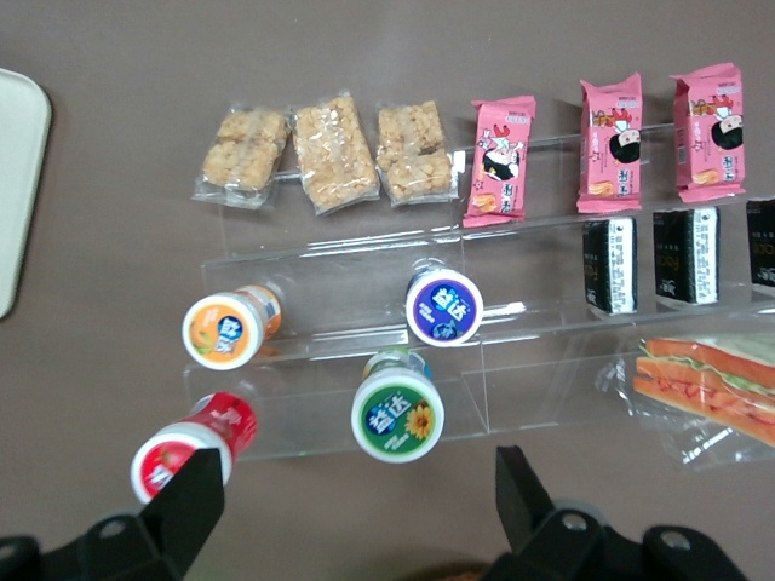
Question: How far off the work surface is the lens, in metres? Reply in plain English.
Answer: The camera is at 0.498 m.

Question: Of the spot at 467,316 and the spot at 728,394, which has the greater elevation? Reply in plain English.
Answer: The spot at 728,394 is higher.

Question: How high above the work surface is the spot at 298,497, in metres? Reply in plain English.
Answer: Its height is 0.000 m.

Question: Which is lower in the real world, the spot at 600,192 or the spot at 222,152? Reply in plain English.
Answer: The spot at 222,152 is lower.

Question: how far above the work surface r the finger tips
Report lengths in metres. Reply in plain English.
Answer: The tips are 0.350 m up.

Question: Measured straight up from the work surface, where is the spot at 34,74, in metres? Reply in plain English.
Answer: Its height is 0.000 m.

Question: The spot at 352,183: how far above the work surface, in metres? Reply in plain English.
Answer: Its height is 0.053 m.

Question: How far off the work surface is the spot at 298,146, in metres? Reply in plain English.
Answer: Its height is 0.024 m.

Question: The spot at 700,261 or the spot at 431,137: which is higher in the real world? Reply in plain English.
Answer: It's the spot at 700,261.

